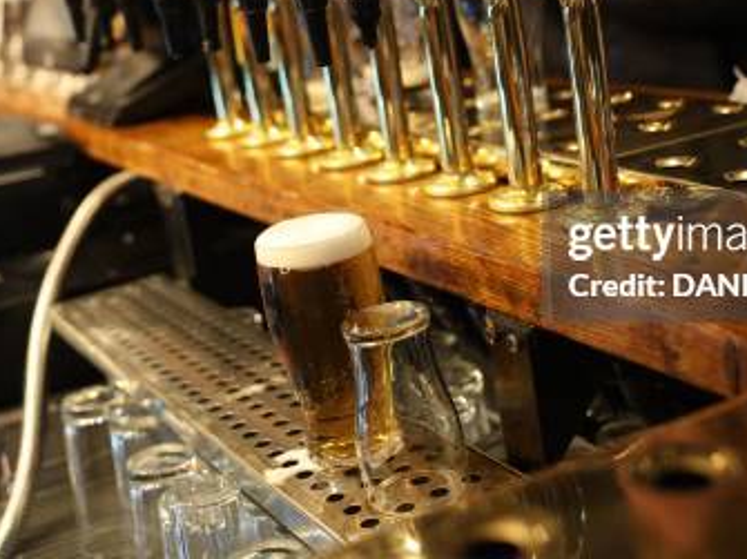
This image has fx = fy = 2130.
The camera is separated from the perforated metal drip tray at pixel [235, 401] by 157 centimetres.
